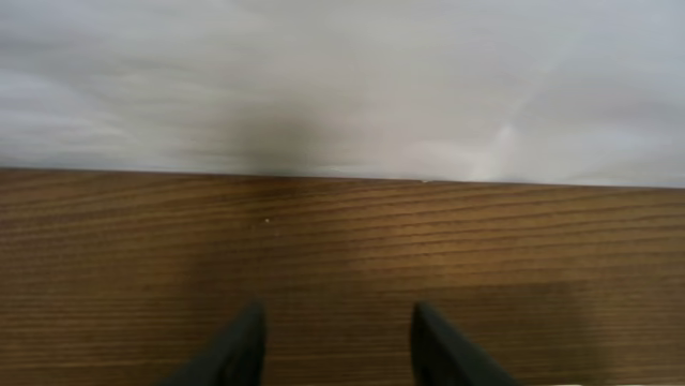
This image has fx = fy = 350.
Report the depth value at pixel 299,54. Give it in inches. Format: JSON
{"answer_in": 6.9}
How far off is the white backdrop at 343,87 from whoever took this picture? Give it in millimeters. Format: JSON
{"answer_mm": 192}
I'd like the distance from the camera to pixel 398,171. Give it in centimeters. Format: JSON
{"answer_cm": 25.5}
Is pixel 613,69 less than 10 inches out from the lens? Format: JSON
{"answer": true}
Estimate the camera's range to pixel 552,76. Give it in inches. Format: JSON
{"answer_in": 7.4}
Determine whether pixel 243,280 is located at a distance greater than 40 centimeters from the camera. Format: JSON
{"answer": false}
